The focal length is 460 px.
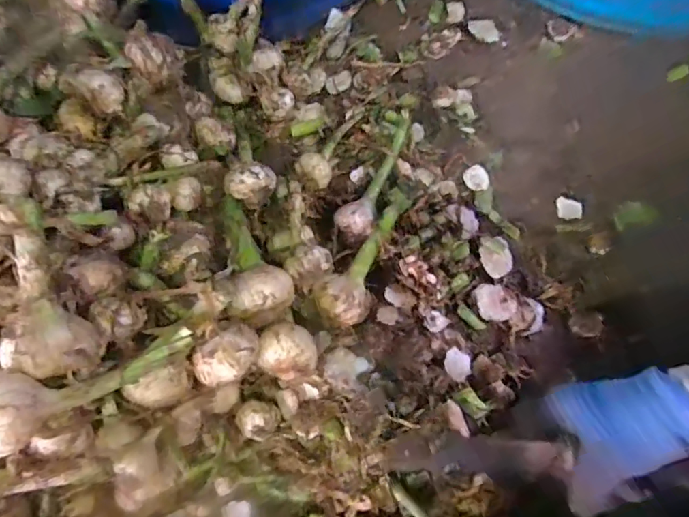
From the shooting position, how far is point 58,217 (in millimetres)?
371

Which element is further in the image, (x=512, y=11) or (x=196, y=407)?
(x=512, y=11)

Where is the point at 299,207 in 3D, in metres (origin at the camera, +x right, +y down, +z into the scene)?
(-0.047, -0.054, 0.488)

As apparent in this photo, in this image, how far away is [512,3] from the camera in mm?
637

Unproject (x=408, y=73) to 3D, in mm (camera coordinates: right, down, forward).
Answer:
(83, -238, 599)

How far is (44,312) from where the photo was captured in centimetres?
32.8

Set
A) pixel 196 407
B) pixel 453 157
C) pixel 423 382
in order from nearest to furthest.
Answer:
pixel 196 407 < pixel 423 382 < pixel 453 157

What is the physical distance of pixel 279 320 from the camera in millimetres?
435

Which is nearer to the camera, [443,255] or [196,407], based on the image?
[196,407]

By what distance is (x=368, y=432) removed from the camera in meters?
0.435

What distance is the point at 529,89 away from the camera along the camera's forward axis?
58.4 centimetres

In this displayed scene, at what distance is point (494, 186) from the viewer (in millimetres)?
568

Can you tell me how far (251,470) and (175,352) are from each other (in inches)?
7.67

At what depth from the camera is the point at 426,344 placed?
1.671 ft

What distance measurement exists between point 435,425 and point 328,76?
17.04 inches

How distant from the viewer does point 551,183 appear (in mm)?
562

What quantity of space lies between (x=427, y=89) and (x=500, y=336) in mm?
319

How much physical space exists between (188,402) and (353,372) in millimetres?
159

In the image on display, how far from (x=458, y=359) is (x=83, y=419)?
0.354 m

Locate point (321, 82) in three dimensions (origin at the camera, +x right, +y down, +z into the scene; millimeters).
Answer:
(-29, -222, 585)

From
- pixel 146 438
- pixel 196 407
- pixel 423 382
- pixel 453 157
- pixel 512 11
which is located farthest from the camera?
pixel 512 11

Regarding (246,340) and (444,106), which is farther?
(444,106)

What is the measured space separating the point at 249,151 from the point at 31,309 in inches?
11.34
